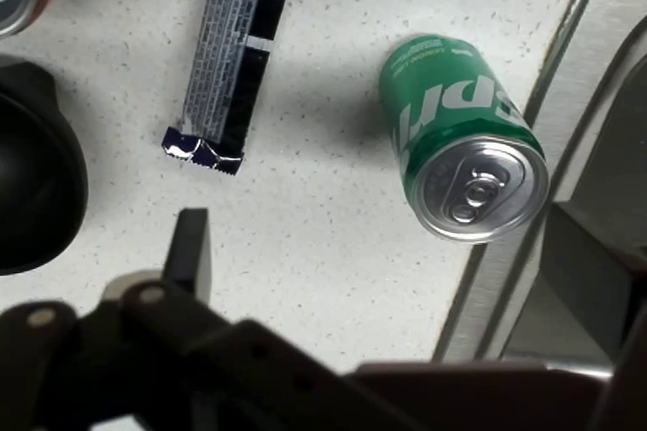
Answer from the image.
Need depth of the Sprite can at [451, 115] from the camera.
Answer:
Roughly 10 inches
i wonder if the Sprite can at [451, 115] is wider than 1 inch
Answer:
Yes
